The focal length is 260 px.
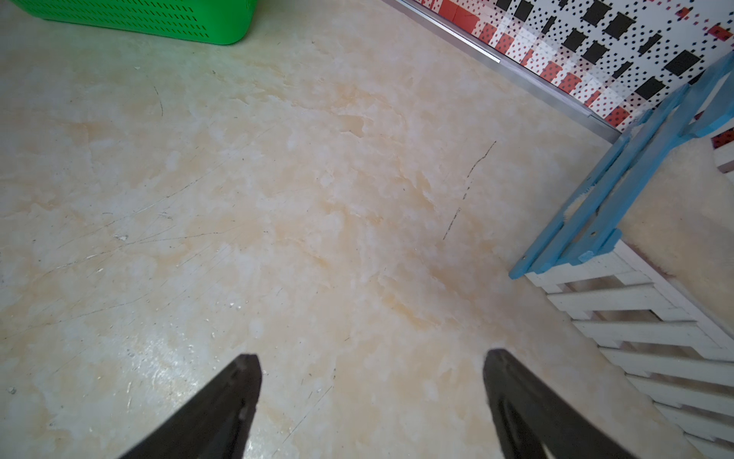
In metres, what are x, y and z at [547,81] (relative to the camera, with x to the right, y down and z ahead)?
(0.271, -0.205, 0.388)

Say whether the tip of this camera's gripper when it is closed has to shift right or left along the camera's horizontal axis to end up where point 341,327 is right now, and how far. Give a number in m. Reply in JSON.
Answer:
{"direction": "left", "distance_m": 0.027}

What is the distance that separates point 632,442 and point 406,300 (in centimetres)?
24.0

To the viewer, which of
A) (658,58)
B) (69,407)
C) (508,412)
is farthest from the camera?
(658,58)

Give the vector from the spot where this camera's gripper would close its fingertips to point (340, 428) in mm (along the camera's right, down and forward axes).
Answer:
(-26, 119, 136)

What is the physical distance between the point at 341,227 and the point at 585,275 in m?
0.231

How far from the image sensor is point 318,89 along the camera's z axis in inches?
13.94

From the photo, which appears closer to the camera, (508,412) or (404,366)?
(508,412)

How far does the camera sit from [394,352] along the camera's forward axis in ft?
0.835

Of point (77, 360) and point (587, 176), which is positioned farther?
point (587, 176)

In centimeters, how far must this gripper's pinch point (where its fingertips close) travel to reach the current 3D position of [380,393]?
17.6

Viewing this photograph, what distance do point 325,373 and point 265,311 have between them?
0.081 m

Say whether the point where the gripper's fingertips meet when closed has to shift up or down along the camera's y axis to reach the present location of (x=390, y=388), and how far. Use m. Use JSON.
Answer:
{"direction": "down", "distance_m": 0.093}

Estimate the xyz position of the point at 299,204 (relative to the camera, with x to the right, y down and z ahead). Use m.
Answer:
(-0.079, -0.024, 0.298)

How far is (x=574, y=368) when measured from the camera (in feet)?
0.846

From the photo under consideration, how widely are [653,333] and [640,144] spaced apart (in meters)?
0.182

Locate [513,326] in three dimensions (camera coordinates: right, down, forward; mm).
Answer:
(152, 97, 268)

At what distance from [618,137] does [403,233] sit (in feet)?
1.121

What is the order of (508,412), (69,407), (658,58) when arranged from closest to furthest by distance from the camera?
(508,412), (69,407), (658,58)

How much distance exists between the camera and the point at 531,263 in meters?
0.266

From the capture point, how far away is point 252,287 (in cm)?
26.6

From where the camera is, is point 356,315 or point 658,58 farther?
point 658,58

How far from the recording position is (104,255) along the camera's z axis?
0.268 metres

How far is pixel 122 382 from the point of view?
9.22 inches

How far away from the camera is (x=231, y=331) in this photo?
9.91 inches

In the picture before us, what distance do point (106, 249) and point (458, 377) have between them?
381 millimetres

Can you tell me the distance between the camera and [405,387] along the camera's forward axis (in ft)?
0.804
